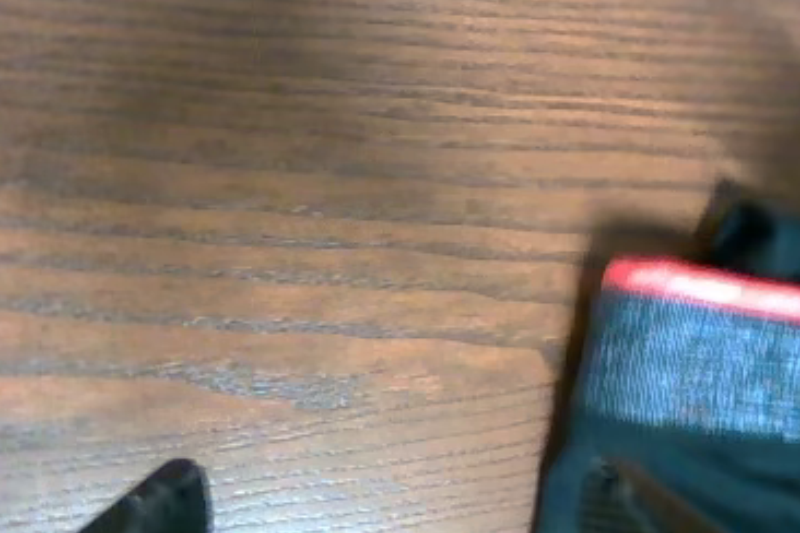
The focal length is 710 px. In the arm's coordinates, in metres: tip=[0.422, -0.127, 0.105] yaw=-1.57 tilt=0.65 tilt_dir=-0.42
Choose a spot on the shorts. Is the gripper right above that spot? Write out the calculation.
Shorts: at (742, 374)
Going straight down, the gripper lands at: (276, 408)
Offset right in the picture ≈ 0.139 m
Offset up in the picture ≈ 0.010 m
Picture right, in the arm's axes = (cos(yaw), sin(yaw)) = (cos(-1.57), sin(-1.57)) = (0.001, -1.000)
Picture up, in the arm's axes = (-sin(yaw), cos(yaw)) = (1.000, 0.001)
Move = offset right · picture right + offset up · picture up = 0.139 · (0.001, -1.000) + 0.010 · (1.000, 0.001) = (0.010, -0.139) m
Goal = tip + move = (0.422, -0.127) + (0.010, -0.139) = (0.432, -0.266) m
Distance to move = √(0.010² + (-0.139)²) = 0.139 m
Lined up (within 0.02 m)? 0.139 ≥ 0.02, so no
